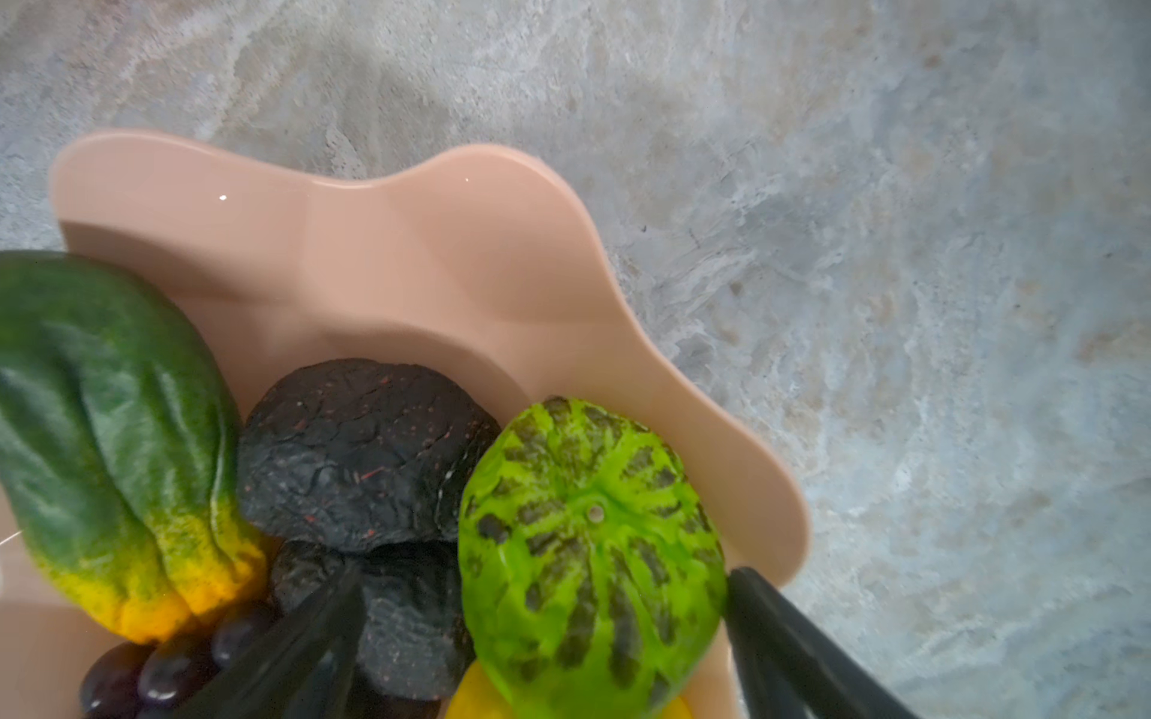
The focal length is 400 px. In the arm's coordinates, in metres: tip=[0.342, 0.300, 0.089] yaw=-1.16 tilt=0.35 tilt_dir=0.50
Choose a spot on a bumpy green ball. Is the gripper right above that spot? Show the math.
Bumpy green ball: pixel (593, 553)
Going straight down, the gripper lands at: (553, 589)
Gap right in the picture ≈ 0.009 m
Gap up in the picture ≈ 0.017 m
Picture right, in the arm's axes = (cos(yaw), sin(yaw)) = (cos(-1.16), sin(-1.16)) = (0.399, -0.917)
Picture up, in the arm's axes = (-sin(yaw), cos(yaw)) = (0.917, 0.399)
Move = gap right * picture right + gap up * picture up = 0.009 * (0.399, -0.917) + 0.017 * (0.917, 0.399) = (0.019, -0.001) m
Target = tip + move = (0.342, 0.300) + (0.019, -0.001) = (0.361, 0.299) m
Distance to move = sqrt(0.019^2 + (-0.001)^2) = 0.019 m
Lined up (within 0.02 m)? 0.019 < 0.02, so yes
